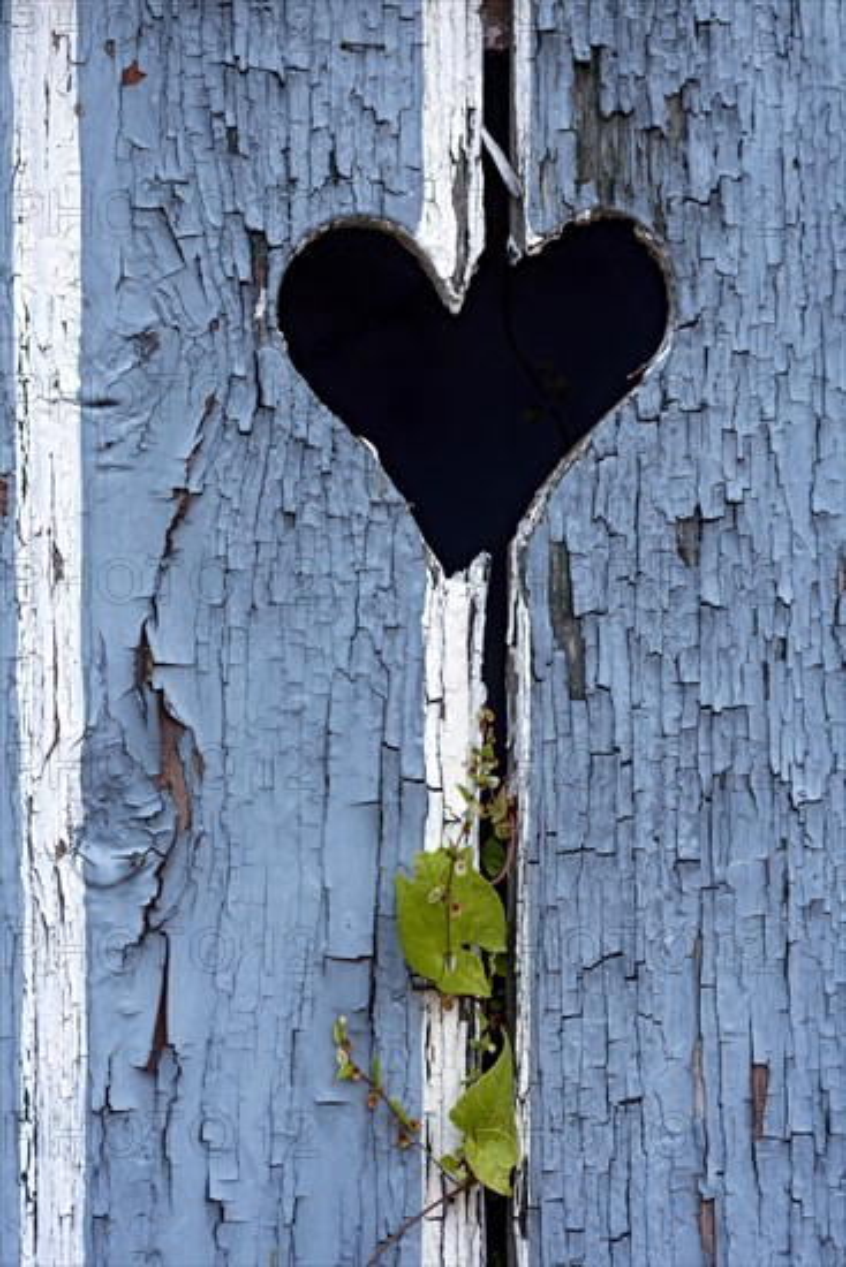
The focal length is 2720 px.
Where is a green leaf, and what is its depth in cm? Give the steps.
Position in the image: (492, 1125)
Opposite edges: (489, 1187), (503, 1033)
Apparent size = √((503 − 489)² + (1187 − 1033)²) = 155 px
True size ≈ 4.5 cm
Depth = focal length × true size ÷ apparent size = 2720 × 4.5 ÷ 155 = 79.0 cm
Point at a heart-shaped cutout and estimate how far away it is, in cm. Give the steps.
Position in the image: (473, 362)
Opposite edges: (307, 381), (662, 339)
Apparent size = √((662 − 307)² + (381 − 339)²) = 357 px
True size ≈ 10.7 cm
Depth = focal length × true size ÷ apparent size = 2720 × 10.7 ÷ 357 = 81.5 cm
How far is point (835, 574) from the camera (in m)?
0.813
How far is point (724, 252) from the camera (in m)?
0.811
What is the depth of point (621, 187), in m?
0.807
